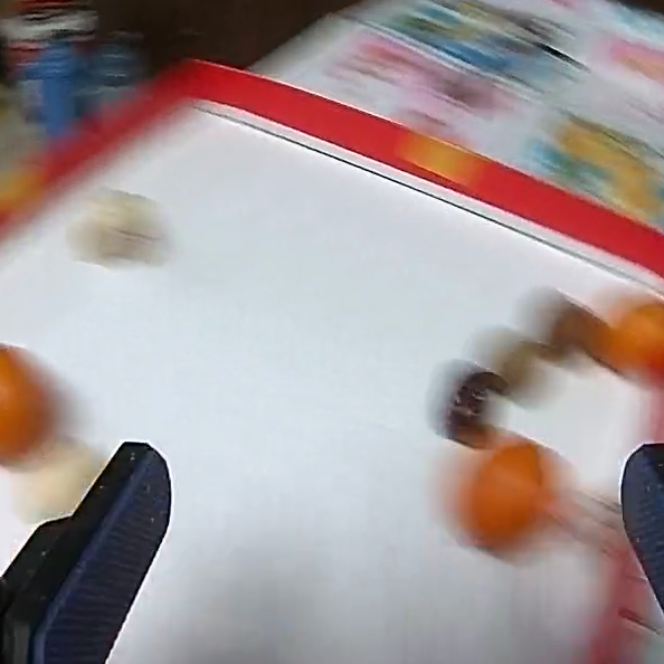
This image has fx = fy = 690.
Operator: Tell me how wide the orange is. In inches, please.
Robot: 1.2 in
Operator: Looking at this photo, is the orange or the red-rimmed tray farther from where the picture was taken?
Robot: The red-rimmed tray
Operator: Could you estimate how far the dark date is from the camera? In inches, please.
Robot: 8.7 in
